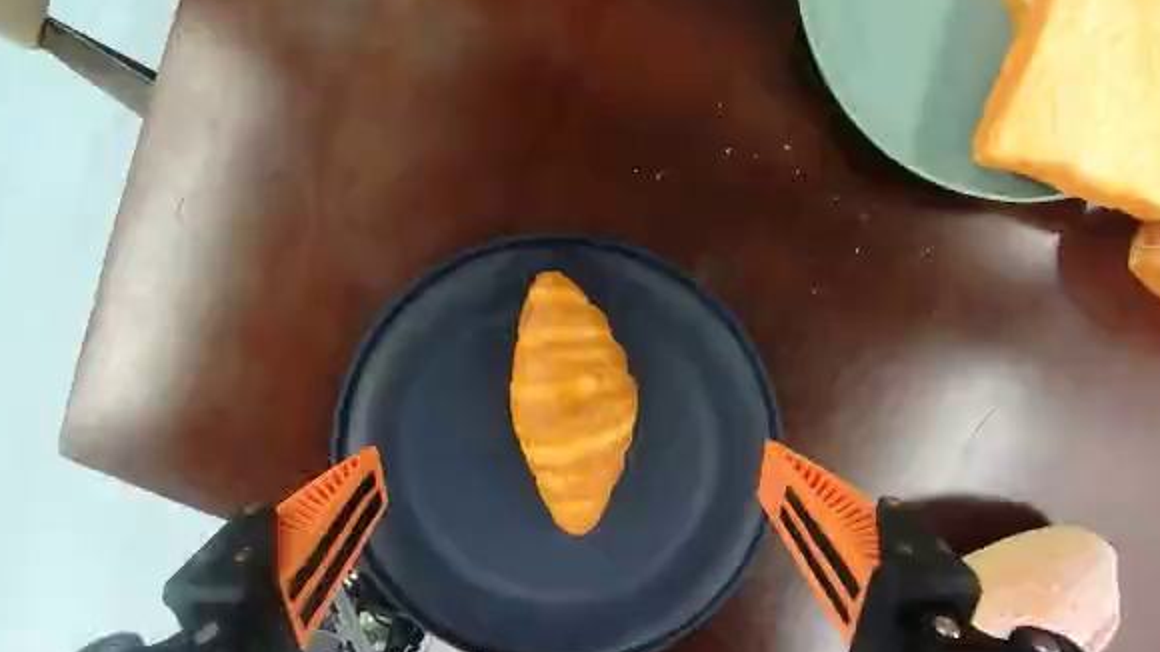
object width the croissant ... 6.6 cm
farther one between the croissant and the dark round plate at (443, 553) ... the dark round plate
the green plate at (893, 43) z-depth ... 25.9 cm
